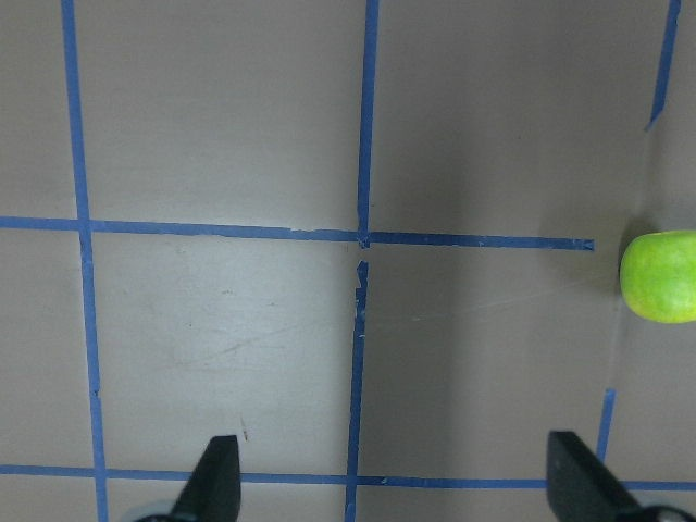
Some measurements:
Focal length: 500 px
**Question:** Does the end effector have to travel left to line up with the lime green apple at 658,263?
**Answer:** Nope

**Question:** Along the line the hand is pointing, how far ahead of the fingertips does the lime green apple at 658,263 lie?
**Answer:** 25.4 centimetres or so.

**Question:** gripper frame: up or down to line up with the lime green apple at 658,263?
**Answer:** You'd move up.

